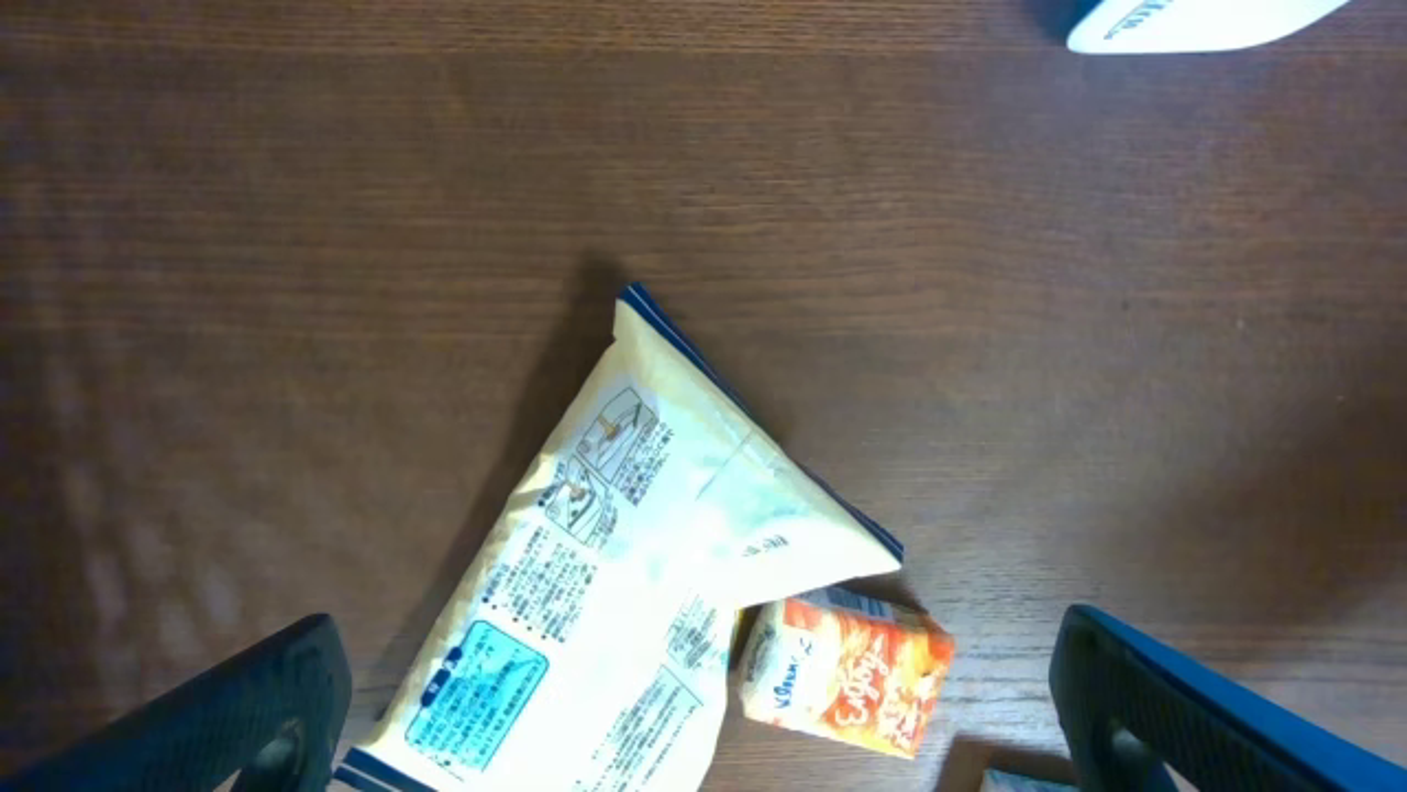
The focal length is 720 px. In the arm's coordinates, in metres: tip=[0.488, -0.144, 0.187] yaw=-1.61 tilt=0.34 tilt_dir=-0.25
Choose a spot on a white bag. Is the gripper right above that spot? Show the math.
White bag: at (638, 575)
Where the gripper would land: (671, 445)
Offset right in the picture ≈ -0.012 m
Offset up in the picture ≈ -0.052 m
Picture right, in the arm's axes = (cos(yaw), sin(yaw)) = (cos(-1.61), sin(-1.61)) = (-0.039, -0.999)
Picture up, in the arm's axes = (-sin(yaw), cos(yaw)) = (0.999, -0.039)
Move = offset right · picture right + offset up · picture up = -0.012 · (-0.039, -0.999) + (-0.052) · (0.999, -0.039) = (-0.051, 0.014) m
Target = tip + move = (0.488, -0.144) + (-0.051, 0.014) = (0.437, -0.130) m
Length of the move = √((-0.051)² + 0.014²) = 0.053 m
Lined up (within 0.02 m)? 0.053 ≥ 0.02, so no
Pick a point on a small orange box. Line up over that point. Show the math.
Small orange box: at (847, 674)
Where the gripper would land: (671, 445)
Offset right in the picture ≈ 0.069 m
Offset up in the picture ≈ -0.096 m
Picture right, in the arm's axes = (cos(yaw), sin(yaw)) = (cos(-1.61), sin(-1.61)) = (-0.039, -0.999)
Picture up, in the arm's axes = (-sin(yaw), cos(yaw)) = (0.999, -0.039)
Move = offset right · picture right + offset up · picture up = 0.069 · (-0.039, -0.999) + (-0.096) · (0.999, -0.039) = (-0.099, -0.065) m
Target = tip + move = (0.488, -0.144) + (-0.099, -0.065) = (0.389, -0.209) m
Length of the move = √((-0.099)² + (-0.065)²) = 0.118 m
Lined up to begin with (within 0.02 m)? 0.118 ≥ 0.02, so no
